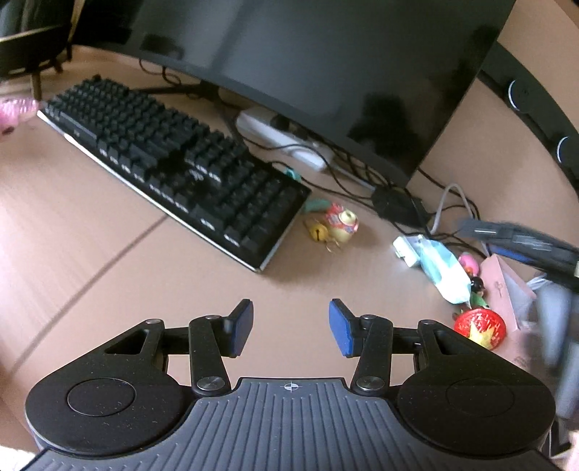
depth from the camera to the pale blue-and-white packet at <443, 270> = 0.328 m.
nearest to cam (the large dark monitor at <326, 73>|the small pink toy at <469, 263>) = The large dark monitor.
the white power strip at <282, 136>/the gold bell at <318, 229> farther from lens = The white power strip.
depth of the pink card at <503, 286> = 0.358 m.
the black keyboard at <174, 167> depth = 0.271 m.
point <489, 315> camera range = 0.270 m.
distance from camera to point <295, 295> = 0.270 m.
